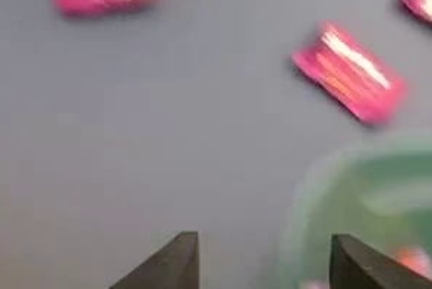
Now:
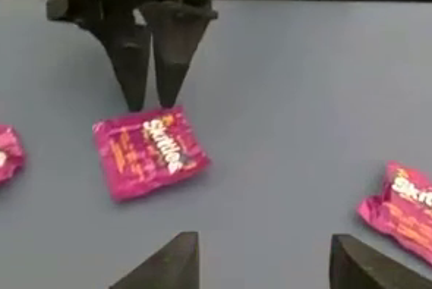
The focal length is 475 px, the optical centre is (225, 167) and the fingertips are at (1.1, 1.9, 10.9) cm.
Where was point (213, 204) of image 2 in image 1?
[159, 34]
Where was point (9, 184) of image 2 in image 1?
out of view
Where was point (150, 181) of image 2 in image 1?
[98, 1]
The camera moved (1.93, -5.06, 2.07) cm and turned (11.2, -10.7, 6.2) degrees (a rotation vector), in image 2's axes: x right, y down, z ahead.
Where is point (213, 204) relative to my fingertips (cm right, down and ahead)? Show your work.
Same point in image 1: (159, 34)
Lens distortion: small
Corrected for the turn = (159, 34) rotated by (-11.2, 10.7, -6.2) degrees = (241, 134)
Shift in y = 134 - 204 = -70 px
Pixels from centre = 134 - 167 = -33 px
Depth = (focal length * move down - pixels from centre * move ahead) / shift = (475 * (-5.06) - (-33) * 2.07) / (-70) = (-2403.5 - (-68.31)) / (-70) = -2335.19 / (-70) = 33.4 cm
Right of the camera = (x - centre x) * depth / focal length = (213 - 225) * 33.4 / 475 = -0.8 cm
Down from the camera = (y - centre y) * depth / focal length = (204 - 167) * 33.4 / 475 = 2.6 cm
Offset = (right, down, depth) - fingertips = (-0.8, 2.6, 33.4) - (1.1, 1.9, 10.9) = (-1.9, 0.7, 22.5) cm
Between the fingers? no
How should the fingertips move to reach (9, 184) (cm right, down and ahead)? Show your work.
Same point in image 1: out of view, so can't triangulate
Depth ~ 32.2 cm
Right of the camera ~ -14.8 cm
Down from the camera ~ 1.2 cm
Offset = (right, down, depth) - fingertips = (-14.8, 1.2, 32.2) - (1.1, 1.9, 10.9) = (-15.9, -0.7, 21.3) cm
Between the fingers? no
